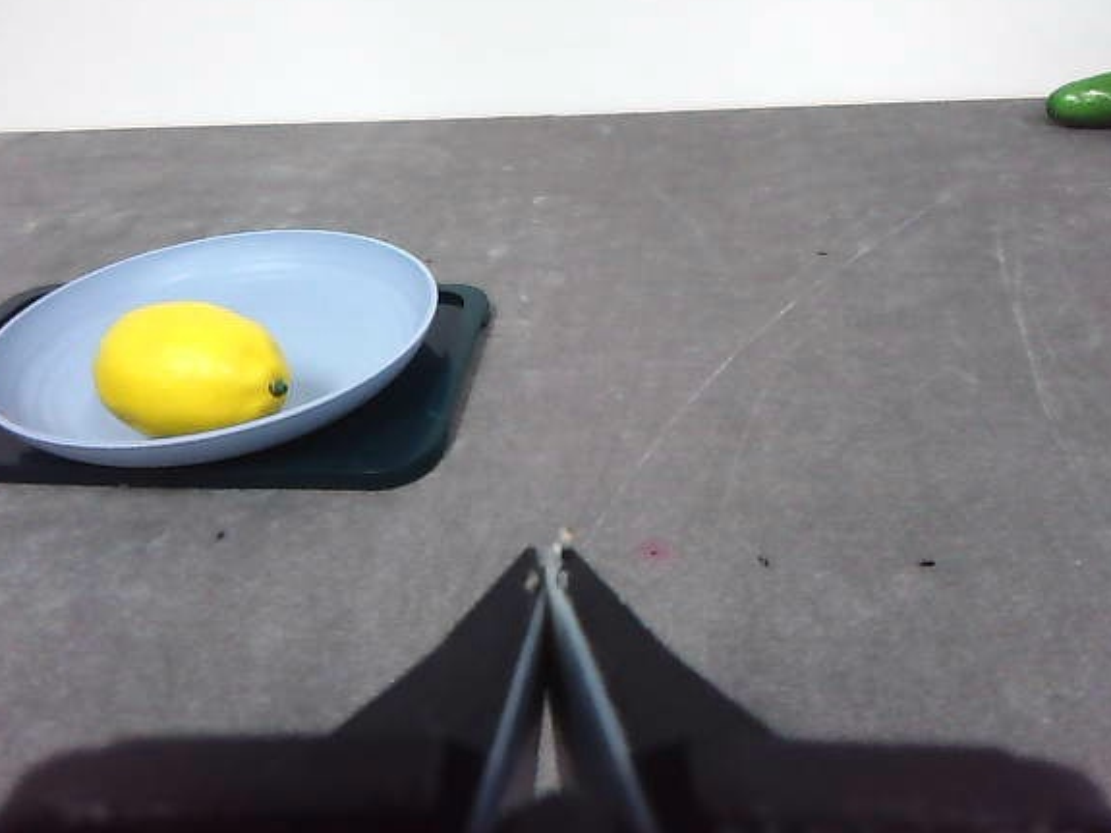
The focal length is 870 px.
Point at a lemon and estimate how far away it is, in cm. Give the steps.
Location: (192, 368)
Opposite edges: (96, 378), (282, 355)
Size in pixels = √((282 - 96)² + (378 - 355)²) = 187 px
Actual size ≈ 6.9 cm
Depth = focal length · actual size / size in pixels = 870 · 6.9 / 187 = 32.1 cm
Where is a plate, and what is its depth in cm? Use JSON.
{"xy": [342, 296], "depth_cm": 44.8}
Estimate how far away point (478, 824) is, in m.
0.07
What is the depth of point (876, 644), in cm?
26.5
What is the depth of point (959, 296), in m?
0.44
